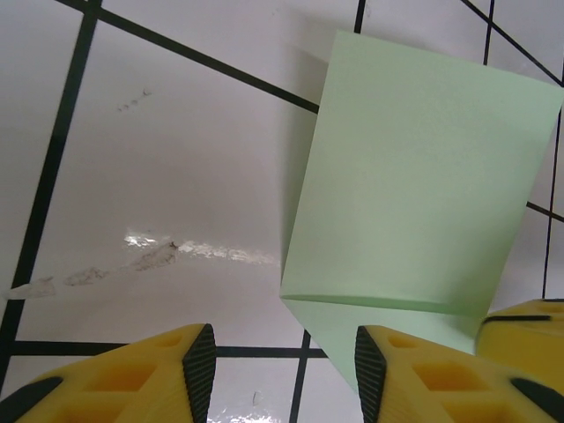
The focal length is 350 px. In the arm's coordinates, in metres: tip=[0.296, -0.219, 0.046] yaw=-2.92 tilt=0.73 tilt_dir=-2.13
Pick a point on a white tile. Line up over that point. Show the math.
White tile: pixel (330, 401)
Spot straight below the gripper: (229, 311)
Gap right in the image ≈ 0.046 m
Gap up in the image ≈ -0.044 m
Image right, in the arm's axes = (cos(yaw), sin(yaw)) = (cos(-2.92), sin(-2.92)) = (-0.976, -0.220)
Image up, in the arm's axes = (-sin(yaw), cos(yaw)) = (0.220, -0.976)
Move = gap right * image right + gap up * image up = 0.046 * (-0.976, -0.220) + (-0.044) * (0.220, -0.976) = (-0.055, 0.033) m
Target = tip + move = (0.296, -0.219) + (-0.055, 0.033) = (0.241, -0.186) m
Distance to move = sqrt((-0.055)^2 + 0.033^2) = 0.064 m
Lined up already (within 0.02 m)? 0.064 >= 0.02, so no
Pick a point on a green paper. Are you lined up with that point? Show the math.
Green paper: pixel (429, 144)
Spot straight below the gripper: (229, 311)
Gap right in the image ≈ 0.072 m
Gap up in the image ≈ 0.063 m
Image right, in the arm's axes = (cos(yaw), sin(yaw)) = (cos(-2.92), sin(-2.92)) = (-0.976, -0.220)
Image up, in the arm's axes = (-sin(yaw), cos(yaw)) = (0.220, -0.976)
Move = gap right * image right + gap up * image up = 0.072 * (-0.976, -0.220) + 0.063 * (0.220, -0.976) = (-0.056, -0.077) m
Target = tip + move = (0.296, -0.219) + (-0.056, -0.077) = (0.240, -0.296) m
Distance to move = sqrt((-0.056)^2 + (-0.077)^2) = 0.095 m
Lined up (within 0.02 m)? 0.095 >= 0.02, so no
